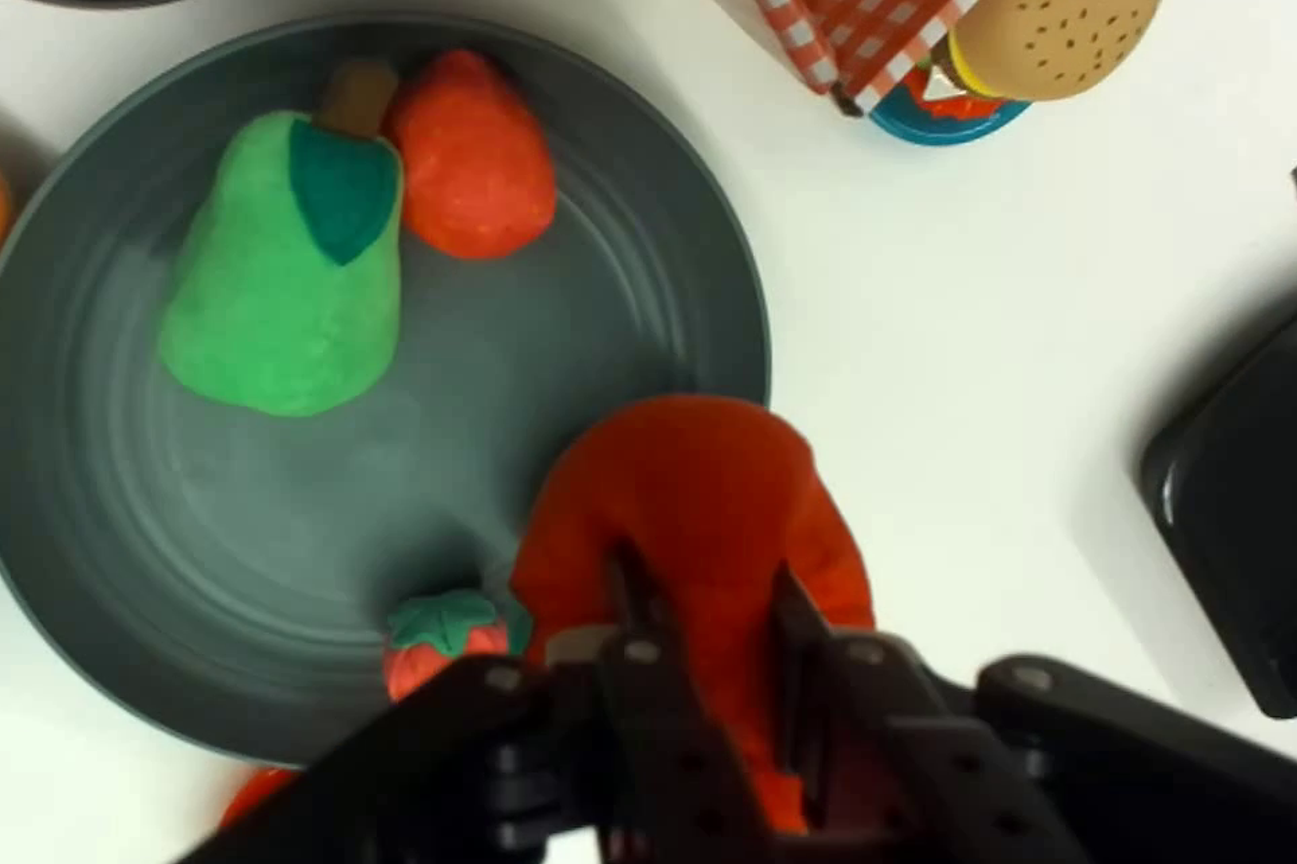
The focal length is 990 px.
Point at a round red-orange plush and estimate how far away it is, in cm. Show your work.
Position in the image: (460, 127)
Edge pixels: (452, 52), (490, 257)
Apparent size = sqrt((490 - 452)^2 + (257 - 52)^2) = 208 px
True size ≈ 5.5 cm
Distance = focal length * true size / apparent size = 990 * 5.5 / 208 = 26.2 cm
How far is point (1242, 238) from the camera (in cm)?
41.6
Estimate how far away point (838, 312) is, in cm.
37.9
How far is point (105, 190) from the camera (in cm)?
26.9
